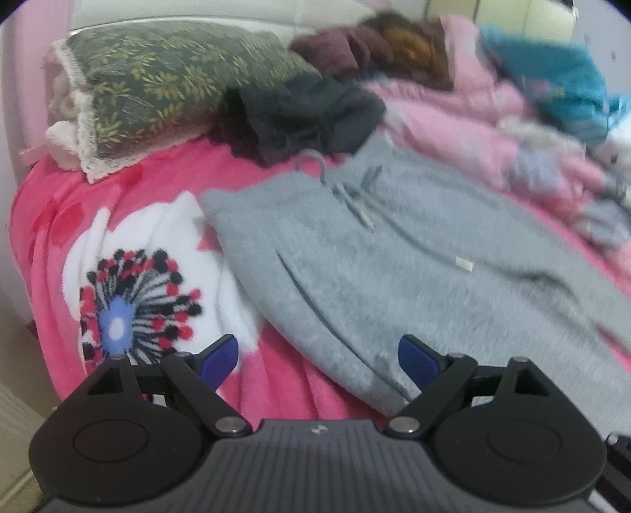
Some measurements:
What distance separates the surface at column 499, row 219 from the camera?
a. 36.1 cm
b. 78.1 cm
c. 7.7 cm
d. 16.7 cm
a
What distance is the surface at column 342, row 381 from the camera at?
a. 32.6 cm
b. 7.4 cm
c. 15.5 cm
c
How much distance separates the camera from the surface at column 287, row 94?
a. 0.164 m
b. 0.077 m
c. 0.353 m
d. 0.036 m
c
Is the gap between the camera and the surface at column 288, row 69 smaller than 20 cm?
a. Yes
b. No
b
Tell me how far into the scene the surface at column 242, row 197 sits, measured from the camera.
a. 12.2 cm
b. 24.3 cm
b
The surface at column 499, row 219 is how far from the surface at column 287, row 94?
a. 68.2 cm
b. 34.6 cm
b
